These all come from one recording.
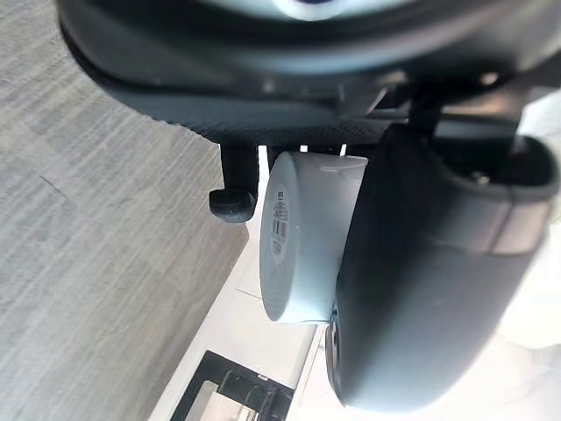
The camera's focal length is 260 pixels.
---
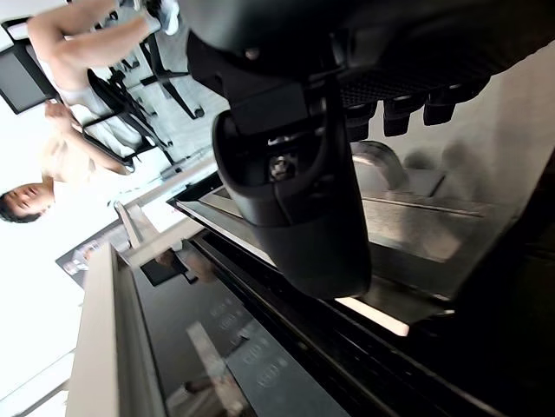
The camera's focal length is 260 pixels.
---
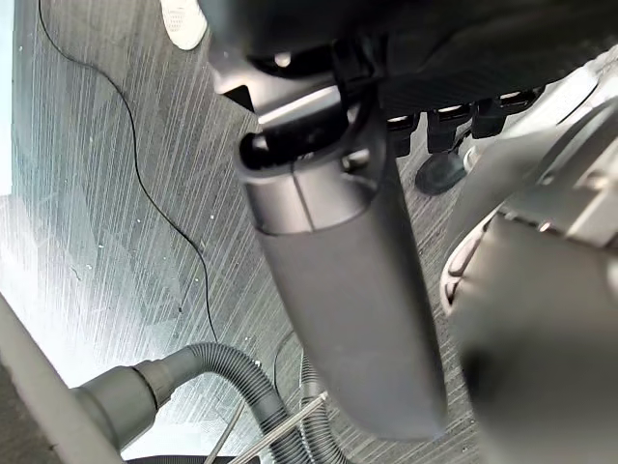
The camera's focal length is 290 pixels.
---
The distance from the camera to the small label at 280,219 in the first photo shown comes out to 98mm.
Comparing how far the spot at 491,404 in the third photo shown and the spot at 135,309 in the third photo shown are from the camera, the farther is the spot at 135,309 in the third photo shown.
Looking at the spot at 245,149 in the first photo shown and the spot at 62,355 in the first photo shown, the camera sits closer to the spot at 245,149 in the first photo shown.
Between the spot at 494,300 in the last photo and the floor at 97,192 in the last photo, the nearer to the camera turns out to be the spot at 494,300 in the last photo.
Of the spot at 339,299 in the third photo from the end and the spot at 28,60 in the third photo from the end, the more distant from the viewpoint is the spot at 28,60 in the third photo from the end.
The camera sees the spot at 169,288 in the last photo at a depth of 943mm.
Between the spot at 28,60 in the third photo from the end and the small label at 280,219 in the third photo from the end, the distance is 855mm.
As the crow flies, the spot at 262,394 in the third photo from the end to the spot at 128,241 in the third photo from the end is 1133mm.
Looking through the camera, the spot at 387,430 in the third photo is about 76mm away.
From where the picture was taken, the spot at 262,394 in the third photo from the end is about 1509mm away.
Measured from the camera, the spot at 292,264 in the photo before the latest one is 71mm away.
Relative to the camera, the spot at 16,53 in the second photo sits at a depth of 1218mm.
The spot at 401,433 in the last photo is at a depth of 76mm.
